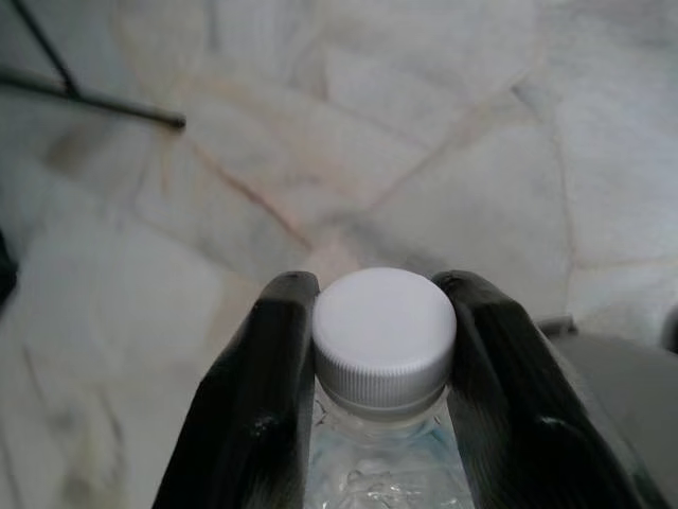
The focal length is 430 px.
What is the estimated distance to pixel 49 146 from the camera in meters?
0.85

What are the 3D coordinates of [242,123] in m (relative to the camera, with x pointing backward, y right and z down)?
(-0.767, -0.178, -0.225)

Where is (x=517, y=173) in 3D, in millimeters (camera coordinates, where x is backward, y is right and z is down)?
(-636, 258, -113)

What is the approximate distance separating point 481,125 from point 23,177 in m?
0.86

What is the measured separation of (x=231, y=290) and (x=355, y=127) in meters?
0.34

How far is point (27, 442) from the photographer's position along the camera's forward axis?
0.83m

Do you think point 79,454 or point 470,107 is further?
point 79,454

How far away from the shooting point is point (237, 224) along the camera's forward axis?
2.434 feet

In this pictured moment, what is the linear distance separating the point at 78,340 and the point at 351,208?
591 mm

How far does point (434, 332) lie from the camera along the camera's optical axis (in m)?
0.08

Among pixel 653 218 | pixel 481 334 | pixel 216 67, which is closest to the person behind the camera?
pixel 481 334

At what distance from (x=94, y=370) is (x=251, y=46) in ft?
2.20

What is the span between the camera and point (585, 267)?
0.61 m

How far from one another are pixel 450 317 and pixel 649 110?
70.7cm

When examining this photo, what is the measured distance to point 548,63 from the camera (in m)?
0.65

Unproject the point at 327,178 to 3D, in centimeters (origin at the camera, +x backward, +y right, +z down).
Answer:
(-69.6, -2.3, -11.5)

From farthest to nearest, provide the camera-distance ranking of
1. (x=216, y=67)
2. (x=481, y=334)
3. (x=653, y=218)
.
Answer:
(x=216, y=67)
(x=653, y=218)
(x=481, y=334)

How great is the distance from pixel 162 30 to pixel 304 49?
28.9 centimetres

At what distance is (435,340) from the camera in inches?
3.00

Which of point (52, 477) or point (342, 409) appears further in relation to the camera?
point (52, 477)

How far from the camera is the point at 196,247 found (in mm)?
773

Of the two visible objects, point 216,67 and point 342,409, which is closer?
point 342,409

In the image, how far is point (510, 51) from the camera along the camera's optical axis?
2.166 ft
